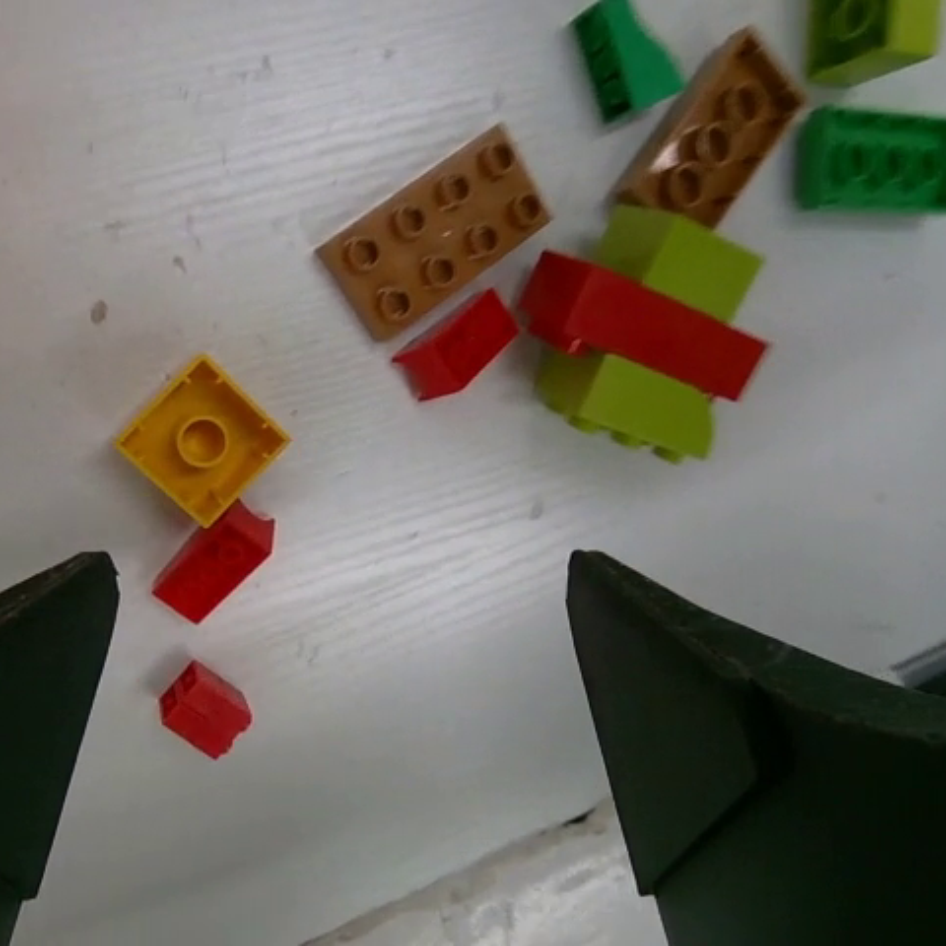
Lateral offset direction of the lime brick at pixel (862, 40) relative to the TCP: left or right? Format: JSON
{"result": "right"}
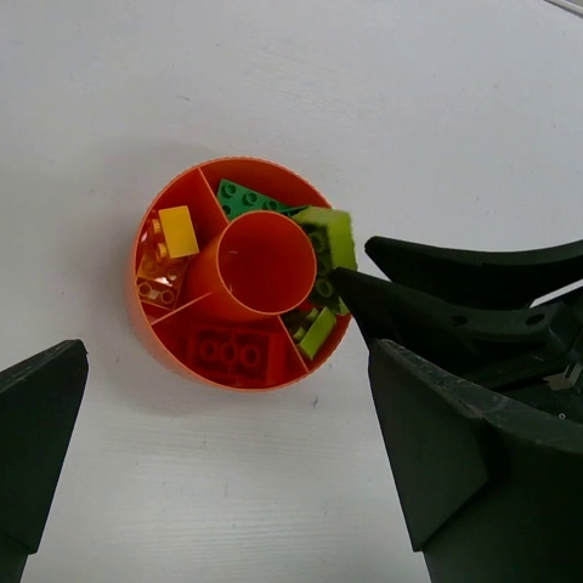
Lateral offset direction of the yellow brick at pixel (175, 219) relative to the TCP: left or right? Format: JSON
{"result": "left"}
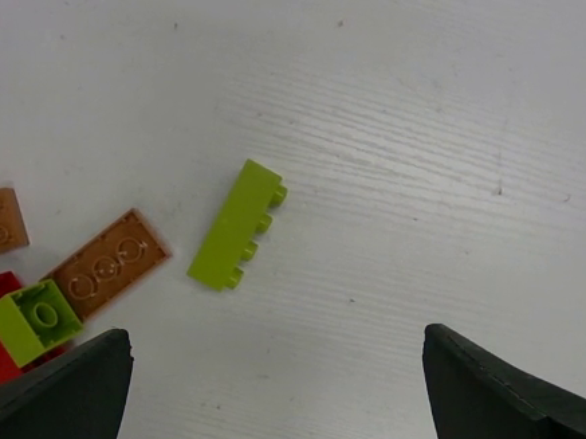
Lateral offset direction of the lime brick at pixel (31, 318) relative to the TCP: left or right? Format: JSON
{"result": "left"}
